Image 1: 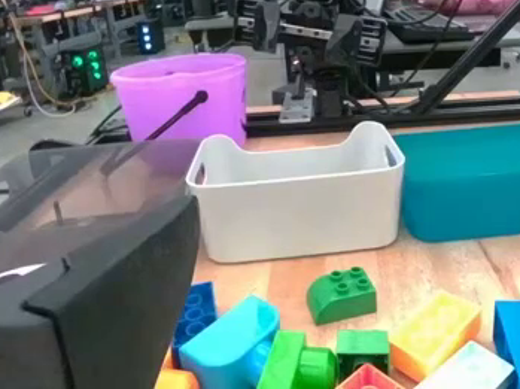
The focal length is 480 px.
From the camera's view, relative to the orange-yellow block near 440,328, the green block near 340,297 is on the left.
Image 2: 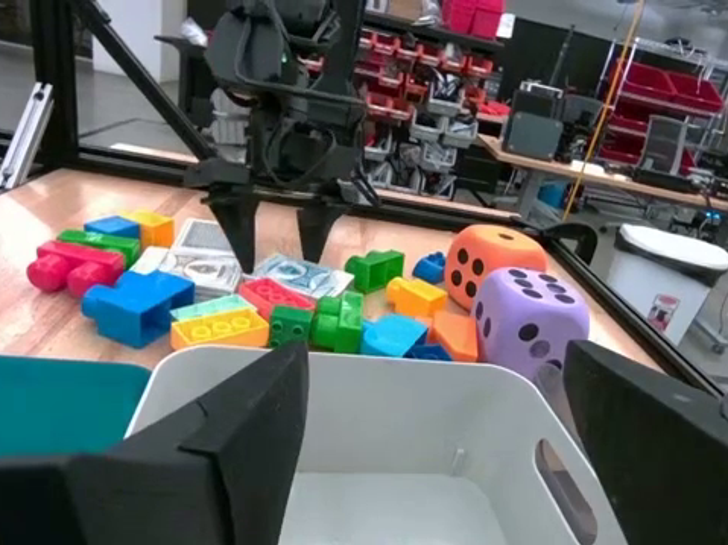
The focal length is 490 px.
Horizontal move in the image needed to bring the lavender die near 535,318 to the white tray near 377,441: left.
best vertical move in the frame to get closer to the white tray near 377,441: down
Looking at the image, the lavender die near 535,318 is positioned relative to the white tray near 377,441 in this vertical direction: up.
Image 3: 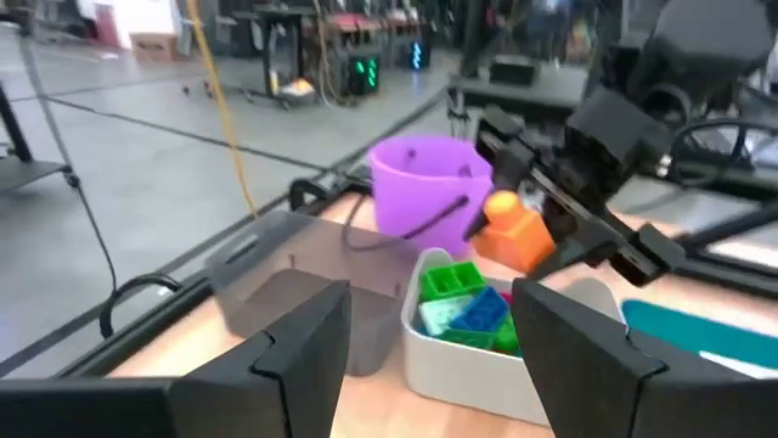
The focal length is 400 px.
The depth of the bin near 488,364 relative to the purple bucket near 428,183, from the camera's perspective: closer.
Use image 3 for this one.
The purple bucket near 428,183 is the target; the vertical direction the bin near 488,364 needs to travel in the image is up.
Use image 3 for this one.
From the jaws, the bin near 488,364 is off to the right as seen in the photo.
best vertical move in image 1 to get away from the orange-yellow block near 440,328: up
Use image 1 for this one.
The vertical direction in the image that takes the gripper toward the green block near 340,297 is down.
